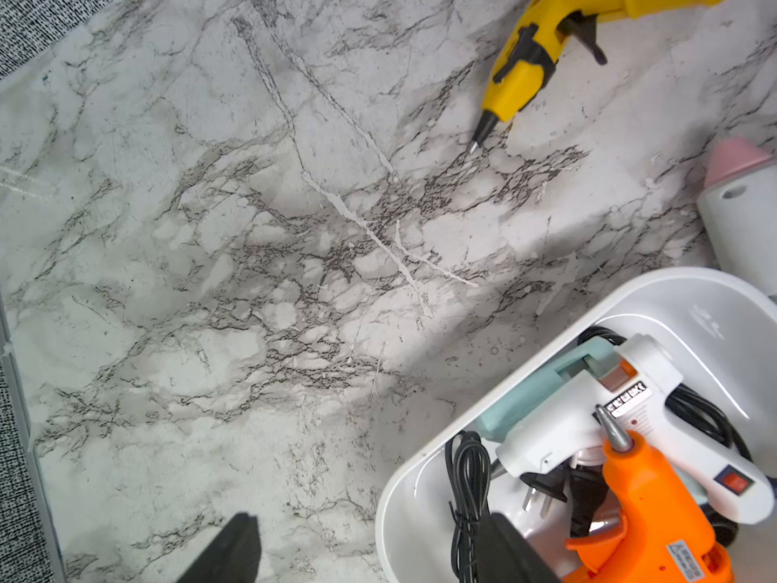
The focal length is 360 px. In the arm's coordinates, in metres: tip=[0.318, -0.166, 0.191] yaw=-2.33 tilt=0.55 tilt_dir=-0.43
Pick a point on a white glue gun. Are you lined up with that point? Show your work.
White glue gun: pixel (618, 409)
Going straight down, the gripper lands at: (409, 409)
Error right in the picture ~ 0.112 m
Error up in the picture ~ 0.014 m
Picture right, in the arm's axes = (cos(yaw), sin(yaw)) = (cos(-2.33), sin(-2.33)) = (-0.688, -0.725)
Picture up, in the arm's axes = (-sin(yaw), cos(yaw)) = (0.725, -0.688)
Move = error right * picture right + error up * picture up = 0.112 * (-0.688, -0.725) + 0.014 * (0.725, -0.688) = (-0.067, -0.091) m
Goal = tip + move = (0.318, -0.166) + (-0.067, -0.091) = (0.251, -0.257) m
Length of the move = sqrt((-0.067)**2 + (-0.091)**2) = 0.113 m
Lined up (within 0.02 m)? 0.113 >= 0.02, so no
